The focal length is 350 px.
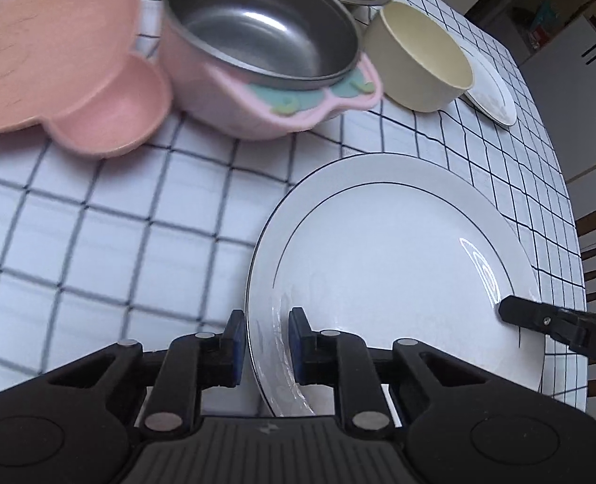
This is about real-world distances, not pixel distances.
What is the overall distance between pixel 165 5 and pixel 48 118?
8.3 centimetres

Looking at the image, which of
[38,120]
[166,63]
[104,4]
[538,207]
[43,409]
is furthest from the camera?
[538,207]

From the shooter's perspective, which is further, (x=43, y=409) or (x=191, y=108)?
(x=191, y=108)

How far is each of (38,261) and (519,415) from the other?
0.201 m

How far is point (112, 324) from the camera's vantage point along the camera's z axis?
154 mm

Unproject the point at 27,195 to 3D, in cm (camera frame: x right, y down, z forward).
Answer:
(-14.6, -2.5, 15.0)

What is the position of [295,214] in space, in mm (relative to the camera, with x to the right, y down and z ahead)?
(-1, -14, 181)

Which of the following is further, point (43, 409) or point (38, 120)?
point (38, 120)

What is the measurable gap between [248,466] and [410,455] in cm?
2.8

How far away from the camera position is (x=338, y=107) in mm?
175

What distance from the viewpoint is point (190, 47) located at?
14.3 centimetres

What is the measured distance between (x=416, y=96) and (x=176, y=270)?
23.7 centimetres

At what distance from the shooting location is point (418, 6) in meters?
0.418

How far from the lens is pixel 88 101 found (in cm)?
16.6

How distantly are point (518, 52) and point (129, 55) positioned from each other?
9.427 feet

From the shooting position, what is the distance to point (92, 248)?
160 millimetres

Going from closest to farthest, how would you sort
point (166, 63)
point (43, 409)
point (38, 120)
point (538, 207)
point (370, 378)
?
1. point (43, 409)
2. point (370, 378)
3. point (38, 120)
4. point (166, 63)
5. point (538, 207)

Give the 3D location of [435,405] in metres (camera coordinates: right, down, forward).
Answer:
(0.029, 0.034, 0.064)

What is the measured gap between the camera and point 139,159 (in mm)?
185

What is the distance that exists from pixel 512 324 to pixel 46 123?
1.074 ft

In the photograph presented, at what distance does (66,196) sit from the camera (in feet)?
0.527

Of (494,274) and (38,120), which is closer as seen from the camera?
(38,120)

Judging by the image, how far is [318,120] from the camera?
162 millimetres
